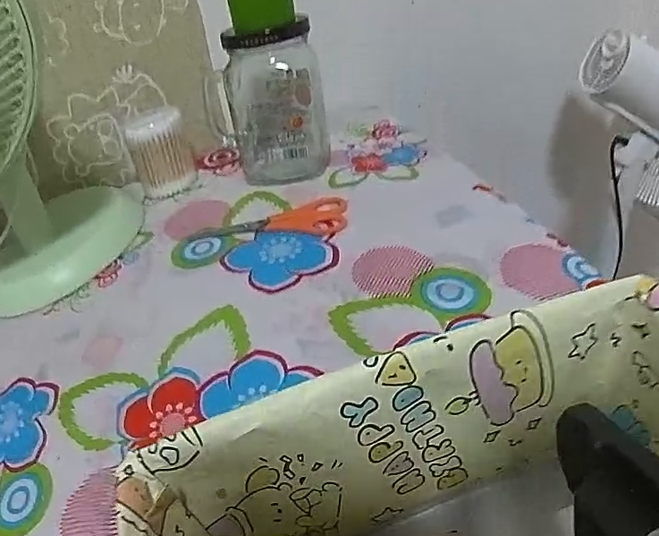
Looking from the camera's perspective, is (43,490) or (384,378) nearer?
(384,378)

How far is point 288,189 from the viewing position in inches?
18.68

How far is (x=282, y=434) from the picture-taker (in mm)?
157

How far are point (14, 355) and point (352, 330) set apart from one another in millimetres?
254

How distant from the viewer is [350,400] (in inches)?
6.37

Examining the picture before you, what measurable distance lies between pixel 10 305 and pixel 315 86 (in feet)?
1.00

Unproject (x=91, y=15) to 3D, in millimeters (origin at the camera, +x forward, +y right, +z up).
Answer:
(463, -230, 259)

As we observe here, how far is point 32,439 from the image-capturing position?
0.29 metres

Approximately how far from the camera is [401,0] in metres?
0.57

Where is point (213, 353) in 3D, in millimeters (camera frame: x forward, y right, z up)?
(322, -70, -49)

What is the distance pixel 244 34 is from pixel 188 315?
0.737 feet

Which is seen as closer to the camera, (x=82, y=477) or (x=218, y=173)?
(x=82, y=477)

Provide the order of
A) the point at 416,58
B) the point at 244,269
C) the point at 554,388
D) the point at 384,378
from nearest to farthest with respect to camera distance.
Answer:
1. the point at 384,378
2. the point at 554,388
3. the point at 244,269
4. the point at 416,58

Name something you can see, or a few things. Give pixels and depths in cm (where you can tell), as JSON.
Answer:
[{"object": "cotton swab tub", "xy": [159, 148], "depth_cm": 48.1}, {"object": "glass jar", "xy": [275, 113]}]

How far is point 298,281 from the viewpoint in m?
0.36

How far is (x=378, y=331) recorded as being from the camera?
315mm

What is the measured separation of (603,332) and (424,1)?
51.2cm

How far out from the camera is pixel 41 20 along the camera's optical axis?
443 mm
